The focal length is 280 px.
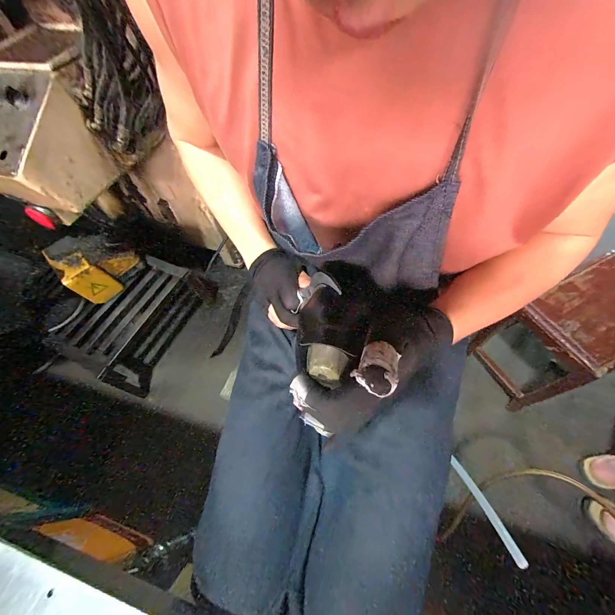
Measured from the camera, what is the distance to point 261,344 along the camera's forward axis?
0.424 meters

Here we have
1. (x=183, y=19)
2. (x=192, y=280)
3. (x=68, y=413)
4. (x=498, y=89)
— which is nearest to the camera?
(x=498, y=89)

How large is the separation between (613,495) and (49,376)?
1.634 meters

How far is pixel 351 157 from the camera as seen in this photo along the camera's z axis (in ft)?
0.705

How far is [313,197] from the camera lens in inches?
10.18

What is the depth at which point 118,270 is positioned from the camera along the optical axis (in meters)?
0.977

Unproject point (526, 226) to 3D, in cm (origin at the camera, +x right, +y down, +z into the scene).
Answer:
(19.8, -7.3, 24.9)

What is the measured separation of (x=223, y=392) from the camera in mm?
568

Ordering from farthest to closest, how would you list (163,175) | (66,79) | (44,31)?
1. (163,175)
2. (44,31)
3. (66,79)

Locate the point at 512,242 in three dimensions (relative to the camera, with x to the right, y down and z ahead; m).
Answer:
(0.201, -0.063, 0.271)

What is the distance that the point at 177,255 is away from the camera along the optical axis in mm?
1176

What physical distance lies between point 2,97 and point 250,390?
78.3 cm

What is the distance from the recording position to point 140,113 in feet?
1.946

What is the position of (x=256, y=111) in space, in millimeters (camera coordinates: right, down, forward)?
(-40, -153, 214)

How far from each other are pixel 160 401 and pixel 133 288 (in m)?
0.452

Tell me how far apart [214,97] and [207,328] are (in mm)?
1112

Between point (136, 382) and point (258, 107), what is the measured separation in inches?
44.41

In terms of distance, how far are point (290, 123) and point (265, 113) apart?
21 mm

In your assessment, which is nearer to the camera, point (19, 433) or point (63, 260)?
point (19, 433)

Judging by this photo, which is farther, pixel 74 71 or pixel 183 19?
pixel 74 71

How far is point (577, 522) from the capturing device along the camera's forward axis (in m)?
0.779

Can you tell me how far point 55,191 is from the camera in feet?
1.908

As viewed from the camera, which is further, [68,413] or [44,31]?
[68,413]
